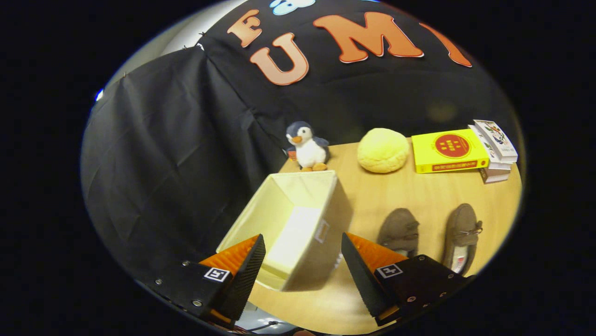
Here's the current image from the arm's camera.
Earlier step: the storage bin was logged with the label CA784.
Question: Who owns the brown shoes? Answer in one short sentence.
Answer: The photo can't tell me who owns the shoes.

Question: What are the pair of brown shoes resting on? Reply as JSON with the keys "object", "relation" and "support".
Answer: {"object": "brown shoes", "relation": "on", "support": "wooden table"}

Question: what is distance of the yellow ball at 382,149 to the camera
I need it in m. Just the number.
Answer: 0.381

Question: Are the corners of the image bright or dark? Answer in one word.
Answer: Dark

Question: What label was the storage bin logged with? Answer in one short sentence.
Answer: The storage bin was logged with the label CA784.

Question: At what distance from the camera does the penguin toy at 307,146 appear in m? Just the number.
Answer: 0.569

